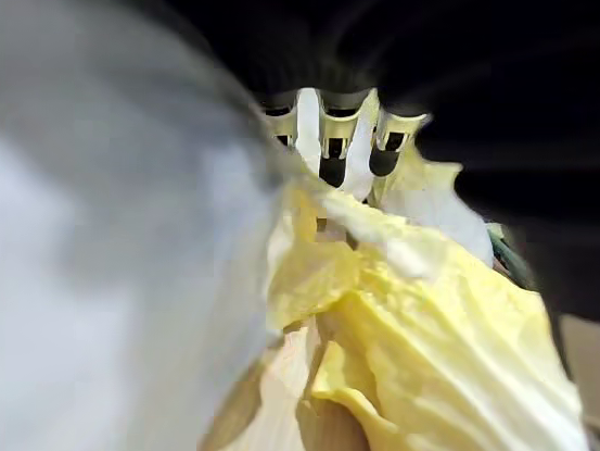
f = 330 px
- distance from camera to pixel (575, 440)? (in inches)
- About 6.5 in.
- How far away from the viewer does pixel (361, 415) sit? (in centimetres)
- About 17.4 cm.
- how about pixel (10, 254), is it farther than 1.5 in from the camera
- yes
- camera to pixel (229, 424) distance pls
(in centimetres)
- Somewhere near 15.6 cm.
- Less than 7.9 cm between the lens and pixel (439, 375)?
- no
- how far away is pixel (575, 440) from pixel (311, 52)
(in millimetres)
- Somewhere around 219 mm.
